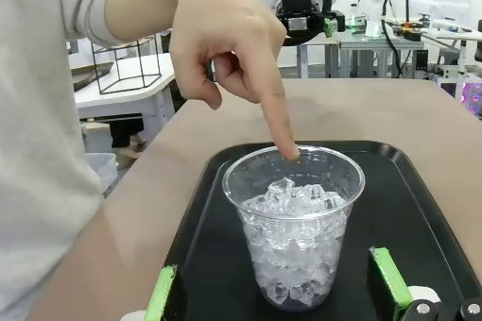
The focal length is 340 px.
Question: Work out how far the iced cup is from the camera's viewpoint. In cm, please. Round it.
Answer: 24

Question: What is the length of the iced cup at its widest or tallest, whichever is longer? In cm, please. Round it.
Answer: 11

